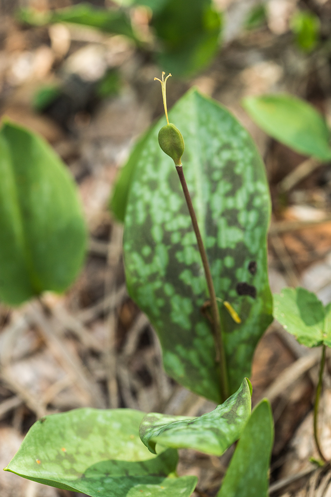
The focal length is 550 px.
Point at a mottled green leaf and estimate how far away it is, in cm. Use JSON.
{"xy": [223, 237], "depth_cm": 23.0}
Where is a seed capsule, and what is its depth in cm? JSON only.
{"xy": [171, 142], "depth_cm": 16.5}
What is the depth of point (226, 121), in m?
0.240
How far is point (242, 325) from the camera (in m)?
0.226
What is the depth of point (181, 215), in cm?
23.4
